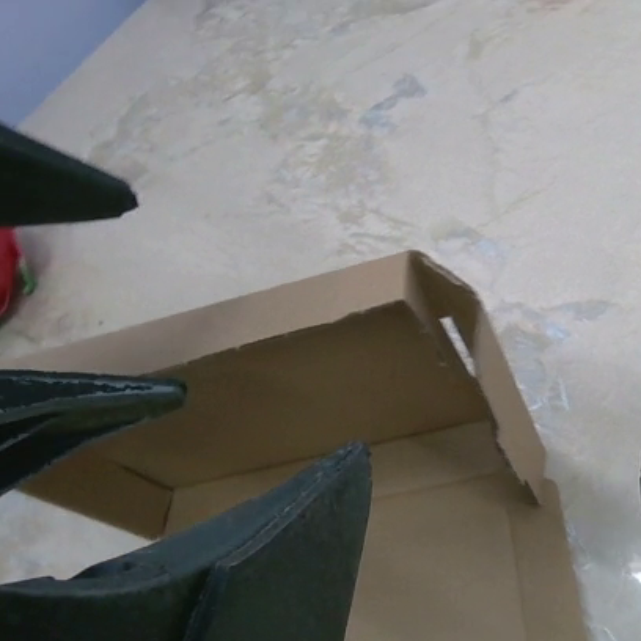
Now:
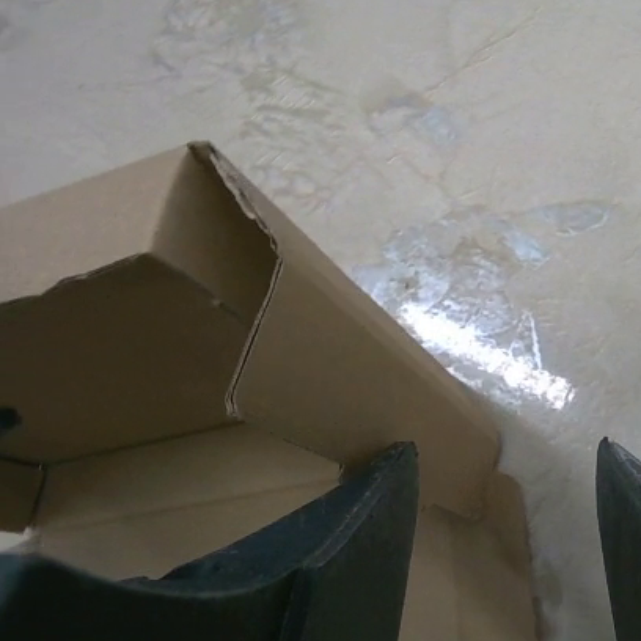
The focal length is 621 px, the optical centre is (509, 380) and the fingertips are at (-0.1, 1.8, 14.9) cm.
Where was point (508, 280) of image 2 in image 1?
[542, 352]
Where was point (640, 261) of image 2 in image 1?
[632, 339]
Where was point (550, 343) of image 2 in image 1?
[573, 392]
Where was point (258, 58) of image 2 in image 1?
[351, 201]
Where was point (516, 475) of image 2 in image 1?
[554, 479]
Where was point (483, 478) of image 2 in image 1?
[541, 479]
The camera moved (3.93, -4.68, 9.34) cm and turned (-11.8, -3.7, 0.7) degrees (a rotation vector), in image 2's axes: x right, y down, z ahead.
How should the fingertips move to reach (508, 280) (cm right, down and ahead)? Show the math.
Same point in image 1: (542, 352)
Lens distortion: small
Without the rotation = (542, 352) rotated by (11.8, 3.7, -0.7) degrees = (583, 220)
Disparity in x = 583 − 508 = 75 px
Pixels from centre = 583 − 509 = 74 px
Depth = (focal length × move right − pixels from centre × move ahead) / disparity = (621 × 3.93 − 74 × 9.34) / 75 = (2440.53 − 691.16) / 75 = 1749.37 / 75 = 23.3 cm
Right of the camera = (x − centre x) × depth / focal length = (508 − 509) × 23.3 / 621 = 0.0 cm
Down from the camera = (y − centre y) × depth / focal length = (280 − 380) × 23.3 / 621 = -3.8 cm
From the fingertips = (right, down, depth) − fingertips = (0.0, -3.8, 23.3) − (-0.1, 1.8, 14.9) = (0.1, -5.6, 8.4) cm
Between the fingers? no
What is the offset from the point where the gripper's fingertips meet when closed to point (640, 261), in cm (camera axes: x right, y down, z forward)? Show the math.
Same point in image 1: (632, 339)
Lens distortion: small
Without the rotation = (632, 339) rotated by (11.8, 3.7, -0.7) degrees = (678, 203)
Disparity in y = 203 − 261 = -58 px
Pixels from centre = 203 − 380 = -177 px
Depth = (focal length × move down − pixels from centre × move ahead) / disparity = (621 × (-4.68) − (-177) × 9.34) / (-58) = (-2906.28 − (-1653.18)) / (-58) = -1253.1 / (-58) = 21.6 cm
Right of the camera = (x − centre x) × depth / focal length = (640 − 509) × 21.6 / 621 = 4.6 cm
Down from the camera = (y − centre y) × depth / focal length = (261 − 380) × 21.6 / 621 = -4.1 cm
From the fingertips = (right, down, depth) − fingertips = (4.6, -4.1, 21.6) − (-0.1, 1.8, 14.9) = (4.7, -5.9, 6.7) cm
Between the fingers? no
